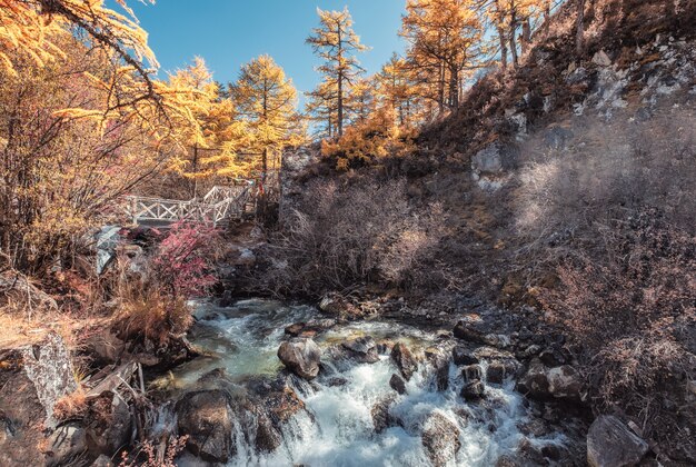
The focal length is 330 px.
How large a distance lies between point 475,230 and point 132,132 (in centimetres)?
978

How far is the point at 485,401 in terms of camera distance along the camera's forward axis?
17.3 ft

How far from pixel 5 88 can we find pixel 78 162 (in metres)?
1.41

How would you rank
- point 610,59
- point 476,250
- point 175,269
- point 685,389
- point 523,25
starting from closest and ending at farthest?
point 685,389
point 175,269
point 476,250
point 610,59
point 523,25

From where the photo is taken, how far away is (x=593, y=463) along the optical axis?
13.2 ft

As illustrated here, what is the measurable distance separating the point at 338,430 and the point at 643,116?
39.9 ft

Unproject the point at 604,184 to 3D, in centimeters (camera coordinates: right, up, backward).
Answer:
(579, 112, -746)

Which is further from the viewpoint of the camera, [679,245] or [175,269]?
[175,269]

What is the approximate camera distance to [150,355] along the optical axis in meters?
6.04

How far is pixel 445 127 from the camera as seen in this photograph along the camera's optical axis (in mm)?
16766

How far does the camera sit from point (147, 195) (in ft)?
68.7

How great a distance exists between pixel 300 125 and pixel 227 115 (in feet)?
23.7

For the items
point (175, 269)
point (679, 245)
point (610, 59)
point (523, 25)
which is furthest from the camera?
point (523, 25)

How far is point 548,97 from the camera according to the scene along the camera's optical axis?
13.3m

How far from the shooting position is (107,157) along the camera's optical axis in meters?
6.75

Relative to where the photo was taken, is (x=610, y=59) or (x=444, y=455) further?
(x=610, y=59)

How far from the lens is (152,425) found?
463 cm

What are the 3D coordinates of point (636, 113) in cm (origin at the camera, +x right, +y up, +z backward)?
(888, 368, -1017)

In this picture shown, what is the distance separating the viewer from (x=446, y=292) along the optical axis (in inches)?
359

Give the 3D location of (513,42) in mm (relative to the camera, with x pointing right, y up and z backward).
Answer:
(7957, 9189, -15922)

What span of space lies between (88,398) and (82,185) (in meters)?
4.01

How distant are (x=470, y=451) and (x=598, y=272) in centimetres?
394

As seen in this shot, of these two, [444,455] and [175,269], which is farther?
[175,269]
